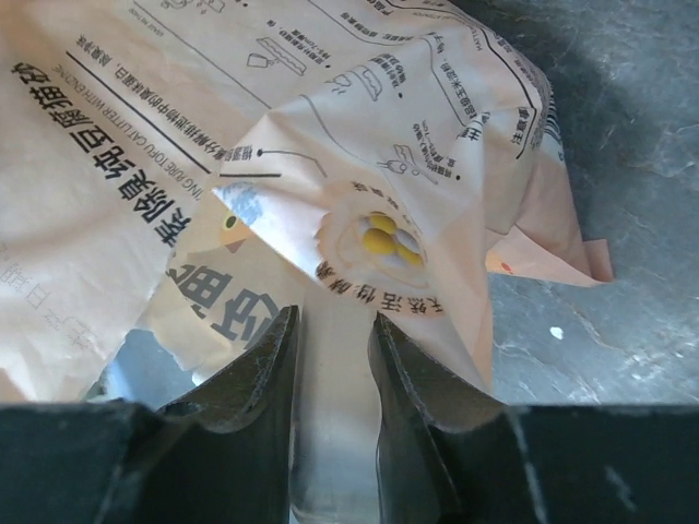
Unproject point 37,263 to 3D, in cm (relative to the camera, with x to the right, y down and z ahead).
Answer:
(-9.8, 0.1, 14.6)

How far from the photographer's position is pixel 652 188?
21.0 centimetres

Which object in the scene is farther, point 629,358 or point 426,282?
point 629,358

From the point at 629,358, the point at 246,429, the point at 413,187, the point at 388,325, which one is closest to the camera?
the point at 246,429

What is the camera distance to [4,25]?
0.582ft

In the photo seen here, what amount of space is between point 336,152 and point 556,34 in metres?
0.147

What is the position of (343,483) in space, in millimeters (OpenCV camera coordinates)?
(-1, 54, 114)

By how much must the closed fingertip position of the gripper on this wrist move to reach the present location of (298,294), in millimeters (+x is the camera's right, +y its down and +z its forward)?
(-13, -7, 12)

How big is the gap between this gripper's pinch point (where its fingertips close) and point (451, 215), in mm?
50

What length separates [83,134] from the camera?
0.542 ft

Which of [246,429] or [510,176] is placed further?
[510,176]

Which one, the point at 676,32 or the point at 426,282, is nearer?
the point at 426,282

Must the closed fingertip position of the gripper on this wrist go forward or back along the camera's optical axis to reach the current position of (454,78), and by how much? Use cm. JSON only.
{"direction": "forward", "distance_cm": 1.9}

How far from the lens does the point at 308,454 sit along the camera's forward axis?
0.115 metres

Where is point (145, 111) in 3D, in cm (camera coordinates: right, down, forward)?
(-7.5, -5.5, 17.2)

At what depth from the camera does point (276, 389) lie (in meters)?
0.088

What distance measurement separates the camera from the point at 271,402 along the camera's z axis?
8.1cm

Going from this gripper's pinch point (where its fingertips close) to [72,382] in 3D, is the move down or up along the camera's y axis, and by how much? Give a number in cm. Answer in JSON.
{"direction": "down", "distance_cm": 2.1}

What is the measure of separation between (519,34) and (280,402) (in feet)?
0.738

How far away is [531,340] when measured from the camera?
0.265 m

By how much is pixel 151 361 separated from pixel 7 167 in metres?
0.568

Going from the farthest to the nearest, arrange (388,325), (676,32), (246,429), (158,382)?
(158,382), (676,32), (388,325), (246,429)

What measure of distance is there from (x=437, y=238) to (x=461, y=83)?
0.061 m

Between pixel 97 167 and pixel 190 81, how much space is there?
1.87 inches

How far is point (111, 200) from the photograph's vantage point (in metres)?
0.156

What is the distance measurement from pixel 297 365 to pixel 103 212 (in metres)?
0.086

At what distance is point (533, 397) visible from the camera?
271 mm
